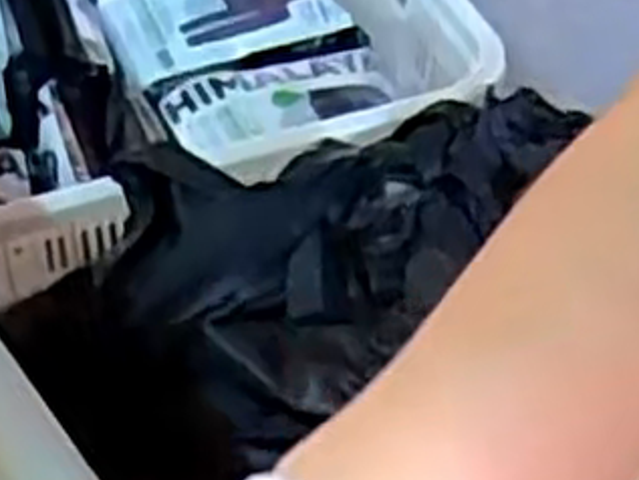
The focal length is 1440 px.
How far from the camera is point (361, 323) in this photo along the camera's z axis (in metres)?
1.245

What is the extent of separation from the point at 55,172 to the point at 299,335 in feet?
1.433

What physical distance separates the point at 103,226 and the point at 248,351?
8.67 inches

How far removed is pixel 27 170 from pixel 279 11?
14.43 inches

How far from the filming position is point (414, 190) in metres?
1.269

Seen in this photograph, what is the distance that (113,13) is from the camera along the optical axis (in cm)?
167.1

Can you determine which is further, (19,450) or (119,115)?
(119,115)

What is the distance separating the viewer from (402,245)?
1268mm

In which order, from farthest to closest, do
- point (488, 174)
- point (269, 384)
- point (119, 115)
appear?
1. point (119, 115)
2. point (488, 174)
3. point (269, 384)

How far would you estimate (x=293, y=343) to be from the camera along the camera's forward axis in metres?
1.213

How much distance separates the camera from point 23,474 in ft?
1.841

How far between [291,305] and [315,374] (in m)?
0.094

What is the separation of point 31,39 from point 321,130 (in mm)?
432

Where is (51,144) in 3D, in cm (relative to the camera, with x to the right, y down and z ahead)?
(-28.5, -10.2, 154.0)

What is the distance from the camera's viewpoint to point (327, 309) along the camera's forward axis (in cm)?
124.9

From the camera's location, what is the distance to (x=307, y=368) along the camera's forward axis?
118.9 cm

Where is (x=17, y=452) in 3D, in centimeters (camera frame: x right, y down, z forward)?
(-11.9, 8.4, 56.7)

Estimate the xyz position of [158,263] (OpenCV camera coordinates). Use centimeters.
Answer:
(-13.4, 1.9, 120.2)

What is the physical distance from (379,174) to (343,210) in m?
0.052

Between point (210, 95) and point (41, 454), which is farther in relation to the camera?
point (210, 95)

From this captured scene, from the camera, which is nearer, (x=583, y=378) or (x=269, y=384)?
(x=583, y=378)

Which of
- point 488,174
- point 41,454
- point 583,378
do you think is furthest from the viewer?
point 488,174

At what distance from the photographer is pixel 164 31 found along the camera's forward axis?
165.6cm
